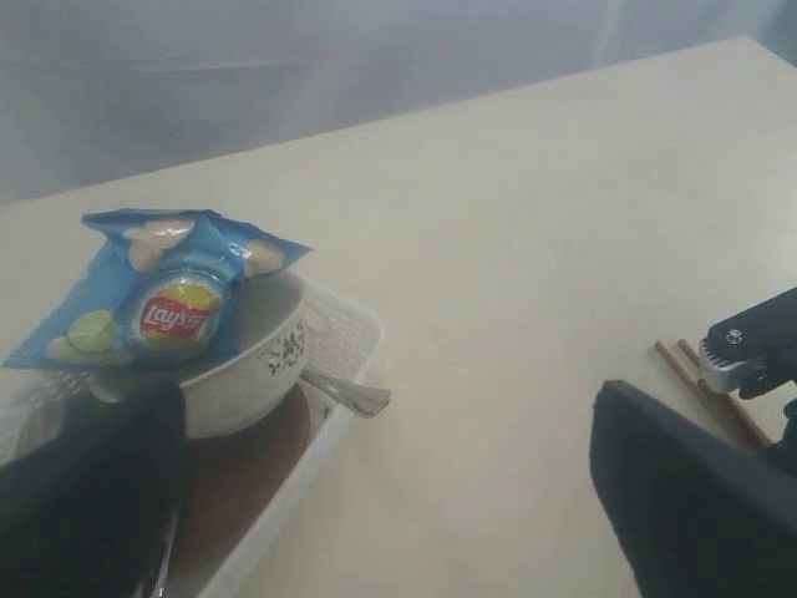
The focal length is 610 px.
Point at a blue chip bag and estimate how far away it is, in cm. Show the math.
Location: (153, 299)
Edge pixels: (155, 366), (157, 211)
Apparent size = √((157 - 155)² + (366 - 211)²) = 155 px
Real size ≈ 8.8 cm
Distance from the camera = focal length × real size / apparent size = 610 × 8.8 / 155 = 34.6 cm
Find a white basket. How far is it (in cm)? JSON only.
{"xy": [346, 333], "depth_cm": 47.5}
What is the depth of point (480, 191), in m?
0.604
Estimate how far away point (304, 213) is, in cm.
56.2
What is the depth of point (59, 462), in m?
0.082
